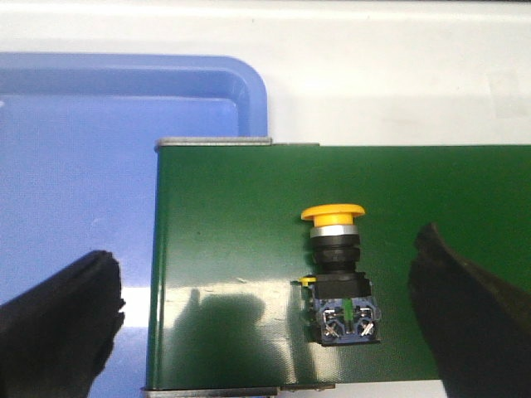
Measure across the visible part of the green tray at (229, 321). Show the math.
Physical size: about 14.6 cm
Edges: (337, 382), (341, 146)
Size in the image = sqrt((341 - 337)^2 + (382 - 146)^2) = 236 px
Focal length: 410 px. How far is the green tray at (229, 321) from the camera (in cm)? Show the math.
Distance = focal length * physical size / size in the image = 410 * 14.6 / 236 = 25.4 cm
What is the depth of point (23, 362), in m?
0.065
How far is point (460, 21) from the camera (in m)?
0.397
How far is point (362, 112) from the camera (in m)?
0.362
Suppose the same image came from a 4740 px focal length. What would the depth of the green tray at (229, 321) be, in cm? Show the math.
Distance = focal length * physical size / size in the image = 4740 * 14.6 / 236 = 293.2 cm
